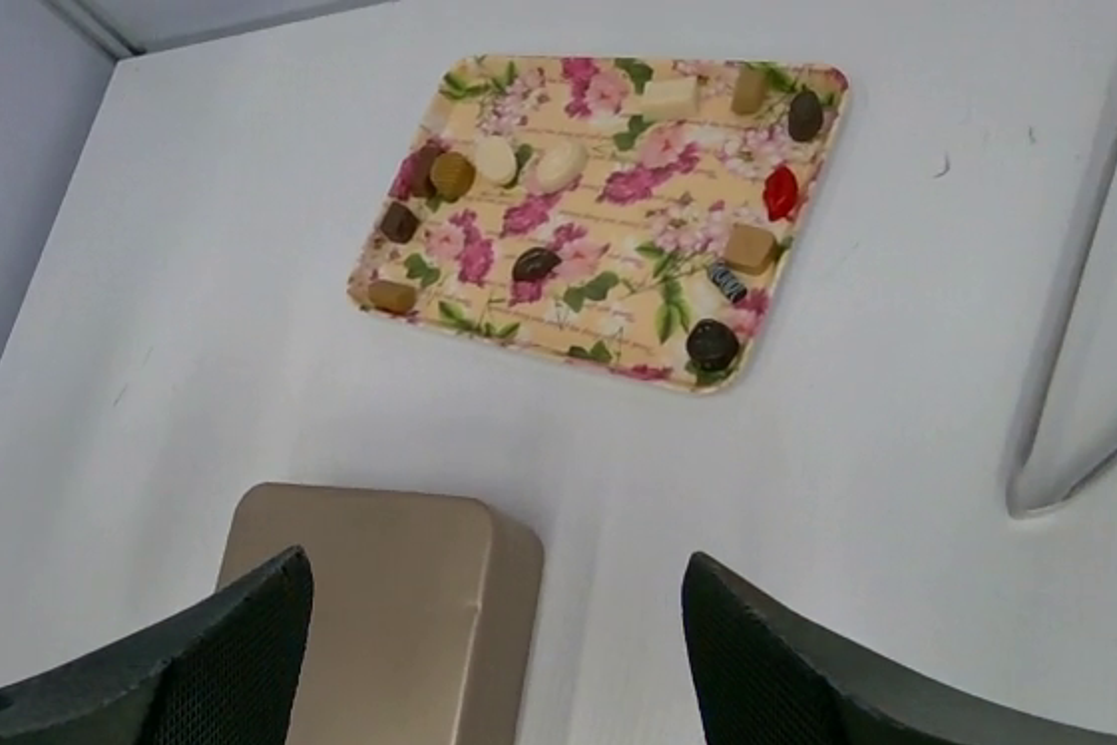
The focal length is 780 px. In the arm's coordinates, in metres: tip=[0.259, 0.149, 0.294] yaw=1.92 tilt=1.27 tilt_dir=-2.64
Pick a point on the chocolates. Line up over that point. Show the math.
Chocolates: pixel (558, 154)
Going straight down, the gripper lands at: (748, 693)
Offset right in the image ≈ -0.082 m
Offset up in the image ≈ 0.345 m
Image right, in the arm's axes = (cos(yaw), sin(yaw)) = (cos(1.92), sin(1.92)) = (-0.342, 0.940)
Image up, in the arm's axes = (-sin(yaw), cos(yaw)) = (-0.940, -0.342)
Move = offset right * image right + offset up * image up = -0.082 * (-0.342, 0.940) + 0.345 * (-0.940, -0.342) = (-0.296, -0.195) m
Target = tip + move = (0.259, 0.149) + (-0.296, -0.195) = (-0.037, -0.046) m
Distance to move = sqrt((-0.296)^2 + (-0.195)^2) = 0.354 m
Lined up to begin with (within 0.02 m)? 0.354 >= 0.02, so no
